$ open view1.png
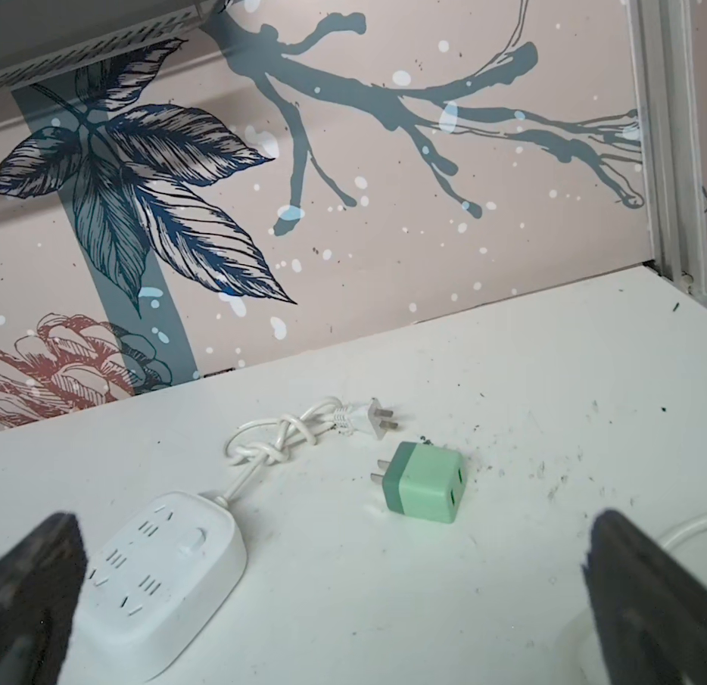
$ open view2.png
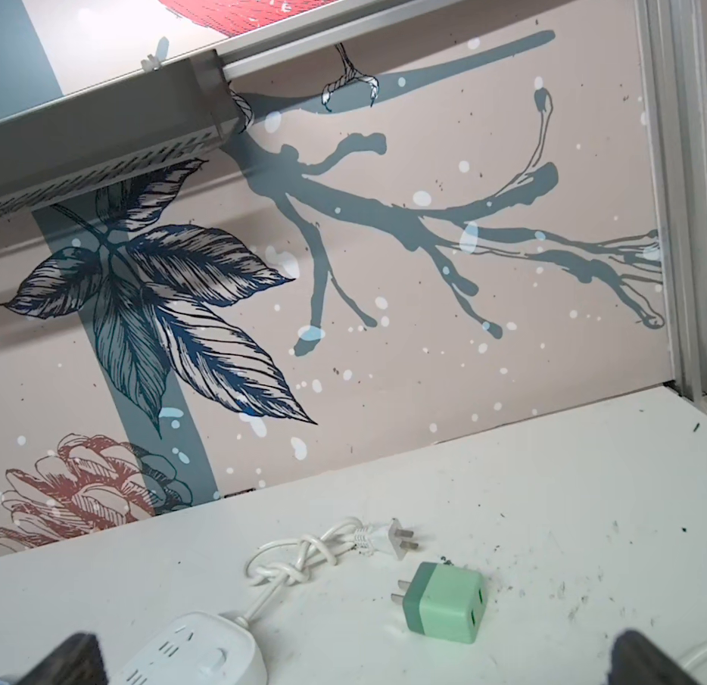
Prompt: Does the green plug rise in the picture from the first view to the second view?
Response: No

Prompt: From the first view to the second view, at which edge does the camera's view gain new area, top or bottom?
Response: Top

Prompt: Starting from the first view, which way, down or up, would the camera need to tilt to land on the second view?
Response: Up

